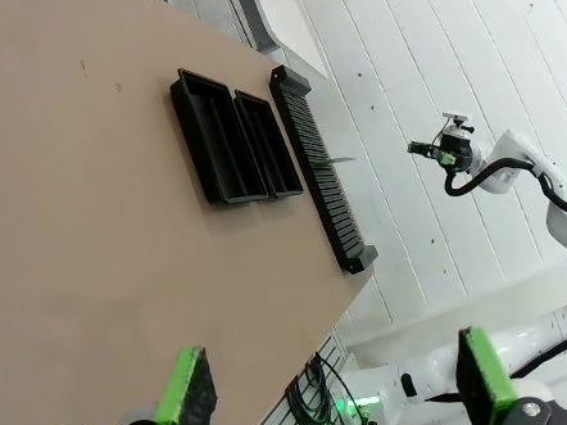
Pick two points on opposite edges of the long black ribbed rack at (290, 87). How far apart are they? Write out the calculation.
True size ≈ 47.4 cm
Edge pixels: (280, 67), (362, 270)
Apparent size = √((362 - 280)² + (270 - 67)²) = 219 px
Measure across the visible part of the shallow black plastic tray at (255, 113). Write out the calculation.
True size ≈ 19.0 cm
Edge pixels: (248, 94), (289, 195)
Apparent size = √((289 - 248)² + (195 - 94)²) = 109 px
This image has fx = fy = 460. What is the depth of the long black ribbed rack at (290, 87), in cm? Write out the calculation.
Distance = focal length × true size / apparent size = 460 × 47.4 / 219 = 99.6 cm
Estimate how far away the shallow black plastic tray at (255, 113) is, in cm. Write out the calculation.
Distance = focal length × true size / apparent size = 460 × 19.0 / 109 = 80.2 cm
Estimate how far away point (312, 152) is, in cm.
101.6
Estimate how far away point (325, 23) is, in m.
2.208
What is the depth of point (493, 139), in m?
2.050
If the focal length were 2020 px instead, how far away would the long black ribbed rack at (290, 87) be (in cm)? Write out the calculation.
Distance = focal length × true size / apparent size = 2020 × 47.4 / 219 = 437.2 cm
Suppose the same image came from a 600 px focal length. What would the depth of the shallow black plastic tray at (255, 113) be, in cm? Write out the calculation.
Distance = focal length × true size / apparent size = 600 × 19.0 / 109 = 104.6 cm
